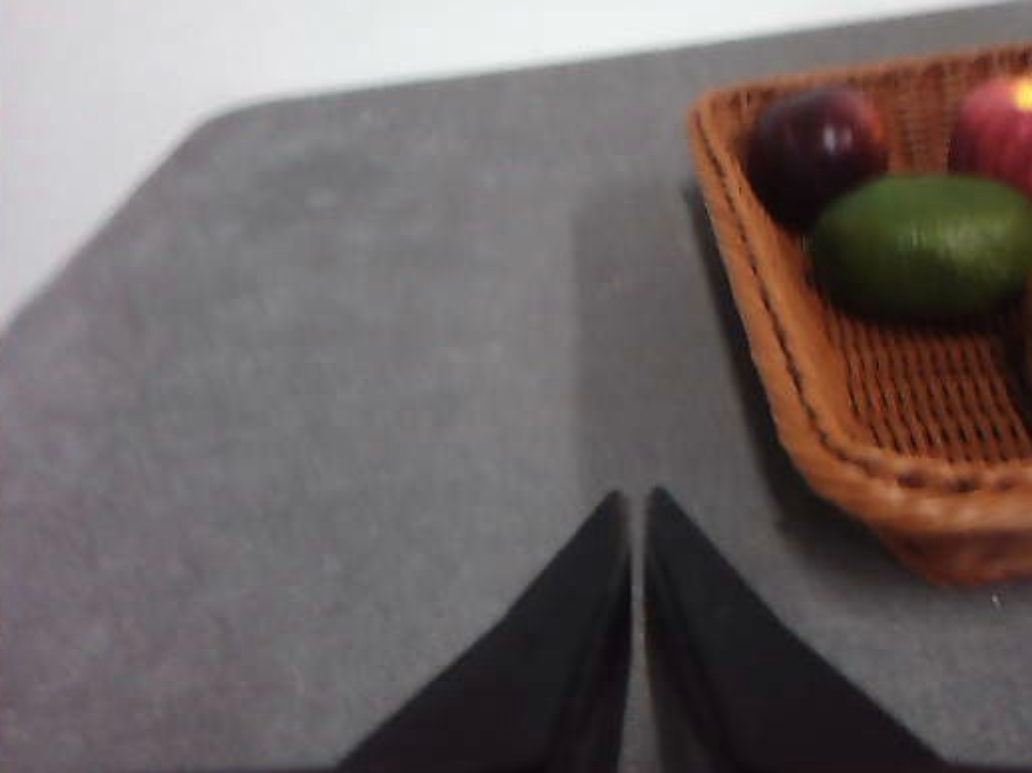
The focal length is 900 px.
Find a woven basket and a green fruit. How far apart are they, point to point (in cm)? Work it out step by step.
Woven basket: at (909, 427), depth ≈ 29.3 cm
Green fruit: at (909, 248), depth ≈ 31.1 cm
Offset in the image plane ≈ 5.9 cm
Depth offset = 31.1 − 29.3 = 1.8 cm
Straight-line distance = √(offset in the image plane² + depth offset²) = √(5.9² + 1.8²) = 6.2 cm
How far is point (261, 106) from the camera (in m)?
0.699
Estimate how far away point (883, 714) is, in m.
0.074
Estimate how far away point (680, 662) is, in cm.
9.0
